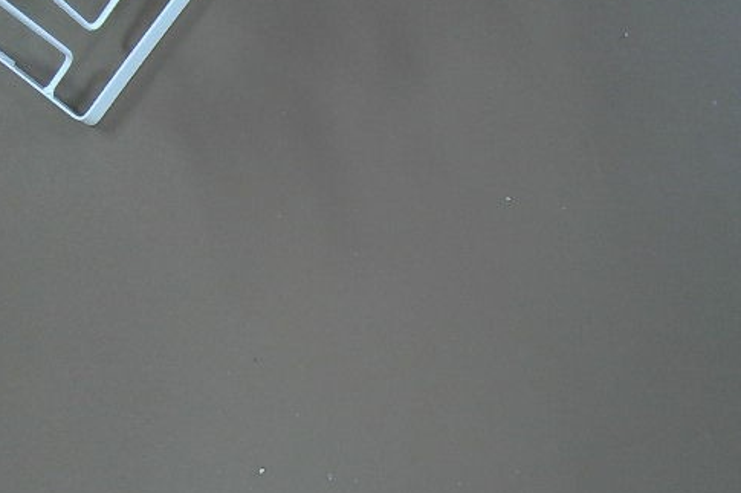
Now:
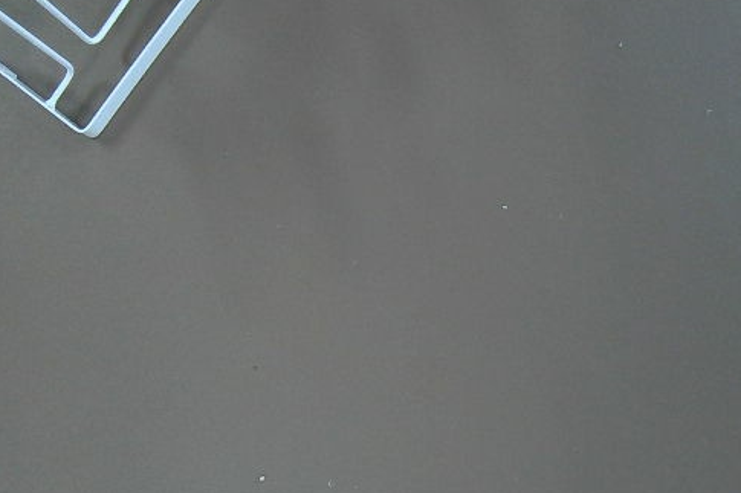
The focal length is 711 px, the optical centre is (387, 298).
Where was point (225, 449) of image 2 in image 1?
[224, 441]
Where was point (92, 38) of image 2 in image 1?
[91, 25]
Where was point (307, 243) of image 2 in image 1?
[308, 234]
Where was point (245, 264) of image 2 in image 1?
[245, 255]
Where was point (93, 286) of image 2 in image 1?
[92, 275]
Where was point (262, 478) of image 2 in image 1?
[261, 470]
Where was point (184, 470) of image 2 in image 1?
[182, 462]
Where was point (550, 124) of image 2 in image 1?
[554, 115]
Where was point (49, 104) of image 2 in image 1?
[47, 91]
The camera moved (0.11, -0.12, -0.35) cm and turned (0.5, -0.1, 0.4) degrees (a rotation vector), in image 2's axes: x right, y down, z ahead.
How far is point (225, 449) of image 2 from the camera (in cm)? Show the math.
In image 1: (224, 441)
Lens distortion: small
With the camera's turn undone = (224, 441) rotated by (-0.5, 0.1, -0.4) degrees = (226, 449)
Parallax in x = 226 - 225 = 1 px, too small to triangulate
Depth by eye ≈ 39.9 cm
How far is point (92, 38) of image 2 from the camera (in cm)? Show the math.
In image 1: (91, 25)
Lens distortion: small
With the camera's turn undone = (91, 25) rotated by (-0.5, 0.1, -0.4) degrees = (92, 34)
Parallax in y = 34 - 38 = -4 px, too small to triangulate
Depth by eye ≈ 39.0 cm
